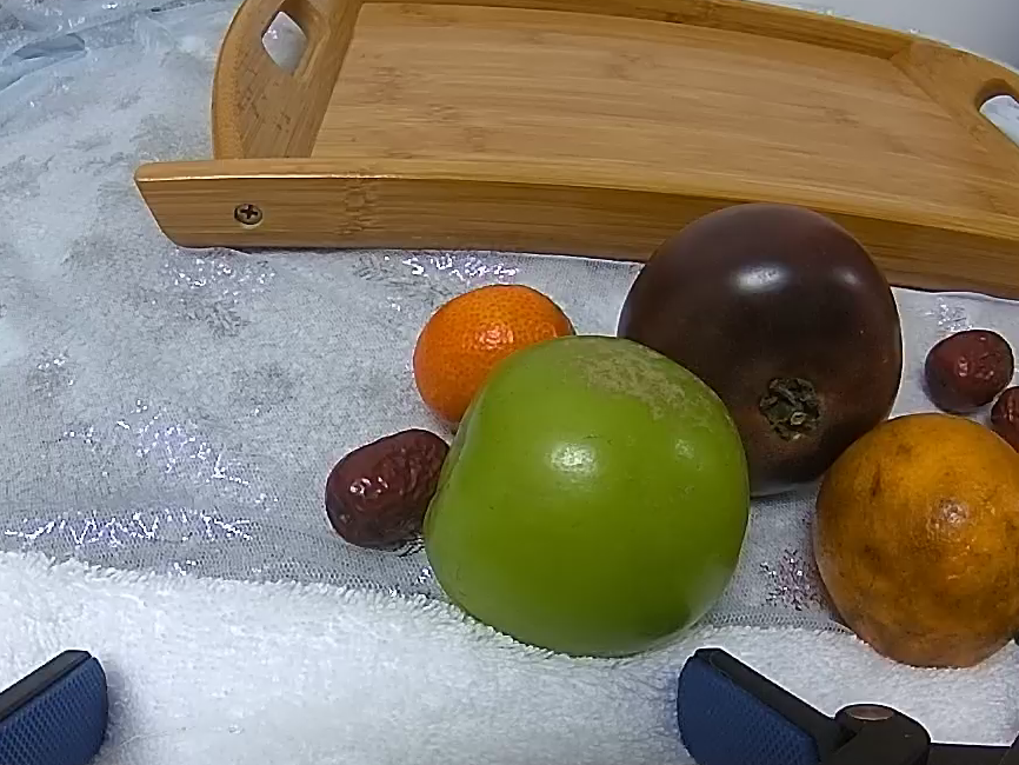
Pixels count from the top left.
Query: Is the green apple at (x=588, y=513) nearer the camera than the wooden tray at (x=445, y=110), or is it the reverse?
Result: The green apple
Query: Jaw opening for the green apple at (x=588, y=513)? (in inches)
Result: 2.1 in
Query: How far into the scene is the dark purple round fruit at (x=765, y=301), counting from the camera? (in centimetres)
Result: 16.2 cm
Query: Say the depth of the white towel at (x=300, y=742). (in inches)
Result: 5.5 in
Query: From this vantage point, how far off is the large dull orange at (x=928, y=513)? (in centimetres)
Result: 13.9 cm
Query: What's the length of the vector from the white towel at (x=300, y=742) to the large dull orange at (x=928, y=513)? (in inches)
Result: 4.7 in
